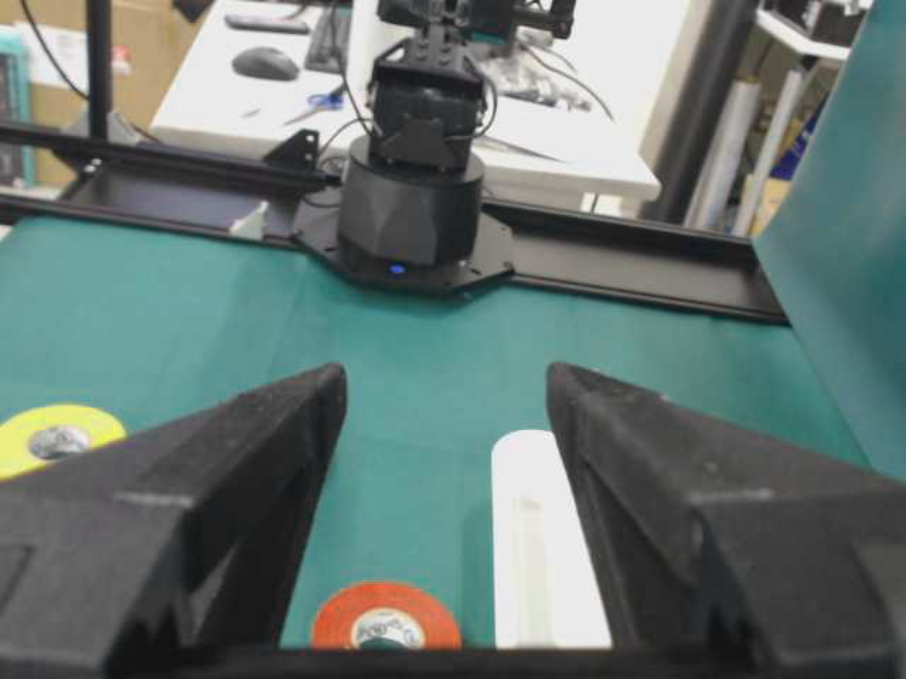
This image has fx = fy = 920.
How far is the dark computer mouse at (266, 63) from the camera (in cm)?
153.8
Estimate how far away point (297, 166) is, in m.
1.007
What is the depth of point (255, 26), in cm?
177.1
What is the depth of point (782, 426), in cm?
72.0
